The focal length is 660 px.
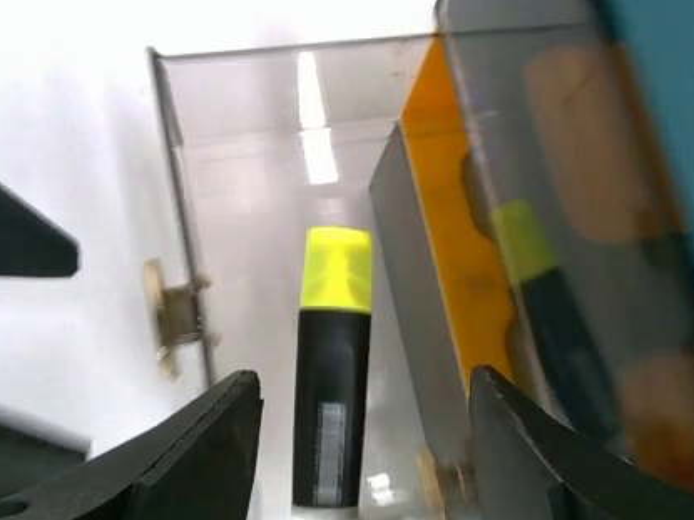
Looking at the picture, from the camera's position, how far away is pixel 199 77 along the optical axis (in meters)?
0.228

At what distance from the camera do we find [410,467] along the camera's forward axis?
33.0 centimetres

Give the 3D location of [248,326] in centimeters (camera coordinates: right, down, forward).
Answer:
(-5.0, 3.4, 34.0)

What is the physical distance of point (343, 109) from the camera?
27.5 cm

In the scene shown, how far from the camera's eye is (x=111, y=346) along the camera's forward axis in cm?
32.8

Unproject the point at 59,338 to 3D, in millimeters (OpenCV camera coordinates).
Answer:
(-139, 38, 326)

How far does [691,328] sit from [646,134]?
0.041 meters

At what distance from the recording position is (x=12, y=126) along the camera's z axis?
35.4 centimetres

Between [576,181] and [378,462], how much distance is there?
211mm

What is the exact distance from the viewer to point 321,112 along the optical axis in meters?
0.274

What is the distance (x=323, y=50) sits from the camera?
229mm

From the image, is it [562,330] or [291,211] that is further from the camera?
[291,211]

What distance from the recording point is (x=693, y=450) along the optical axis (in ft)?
0.427

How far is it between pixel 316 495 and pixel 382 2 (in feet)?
0.997

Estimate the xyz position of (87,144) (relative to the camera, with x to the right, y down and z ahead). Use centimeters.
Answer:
(-13.5, -6.0, 35.7)

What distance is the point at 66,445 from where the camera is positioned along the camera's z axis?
164 mm

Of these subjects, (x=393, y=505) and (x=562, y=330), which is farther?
(x=393, y=505)

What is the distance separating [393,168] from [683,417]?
198 mm

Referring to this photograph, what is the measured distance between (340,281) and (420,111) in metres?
0.089

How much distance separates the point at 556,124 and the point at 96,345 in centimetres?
25.0

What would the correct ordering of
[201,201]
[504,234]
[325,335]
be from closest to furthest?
[504,234] → [325,335] → [201,201]

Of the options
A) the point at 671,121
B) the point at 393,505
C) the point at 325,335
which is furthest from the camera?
the point at 393,505

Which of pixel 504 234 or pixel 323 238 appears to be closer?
pixel 504 234
